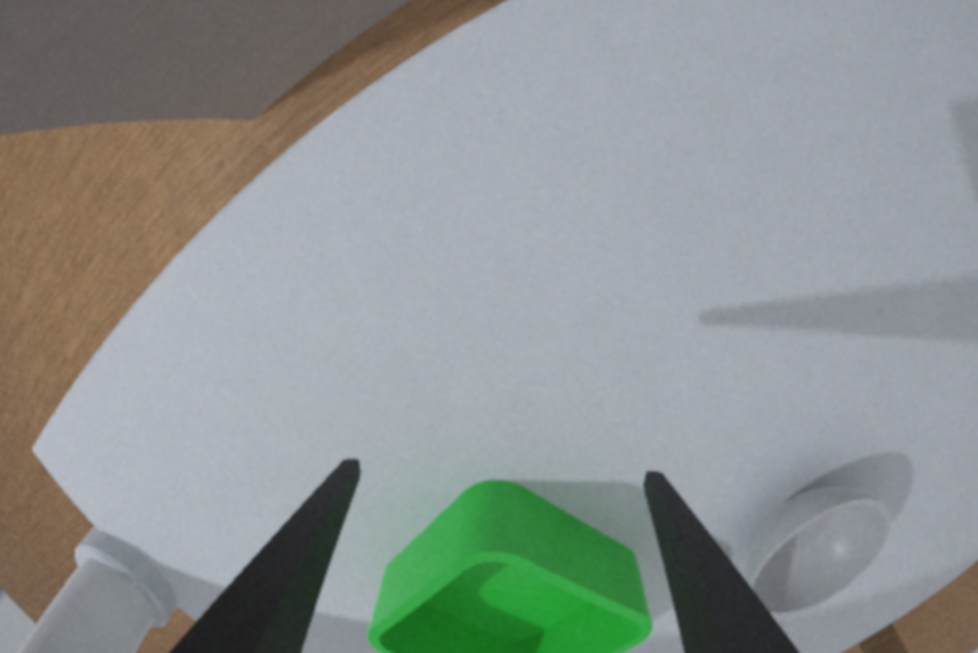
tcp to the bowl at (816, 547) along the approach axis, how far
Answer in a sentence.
It's 7.9 centimetres.
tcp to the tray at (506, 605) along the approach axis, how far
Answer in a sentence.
It's 8.3 centimetres.
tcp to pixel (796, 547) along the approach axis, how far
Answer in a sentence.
It's 8.2 centimetres.
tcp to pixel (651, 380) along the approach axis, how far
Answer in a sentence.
It's 8.4 centimetres.
